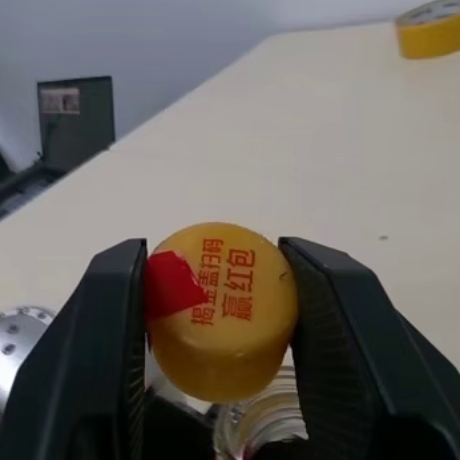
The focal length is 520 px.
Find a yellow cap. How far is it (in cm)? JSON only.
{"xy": [220, 350], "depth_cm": 8.0}
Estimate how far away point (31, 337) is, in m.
0.227
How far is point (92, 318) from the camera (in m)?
0.070
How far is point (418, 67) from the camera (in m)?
0.574
